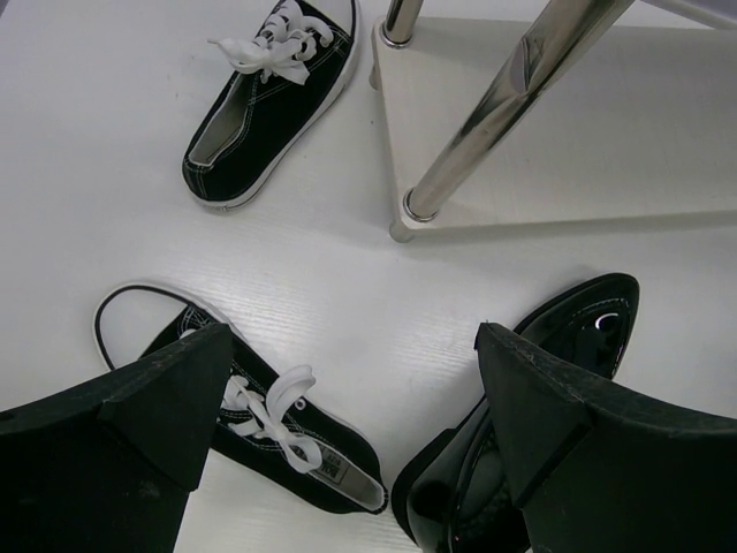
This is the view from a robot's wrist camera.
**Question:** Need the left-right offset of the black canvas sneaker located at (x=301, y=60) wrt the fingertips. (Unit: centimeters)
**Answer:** left 5.3 cm

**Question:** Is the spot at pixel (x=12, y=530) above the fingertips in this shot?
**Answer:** no

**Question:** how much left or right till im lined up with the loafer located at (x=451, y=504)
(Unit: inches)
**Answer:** right 2.3 in

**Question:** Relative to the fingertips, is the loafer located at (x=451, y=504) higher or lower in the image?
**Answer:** lower

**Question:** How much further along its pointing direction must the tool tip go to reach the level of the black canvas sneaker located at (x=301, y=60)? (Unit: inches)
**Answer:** 11.9 in

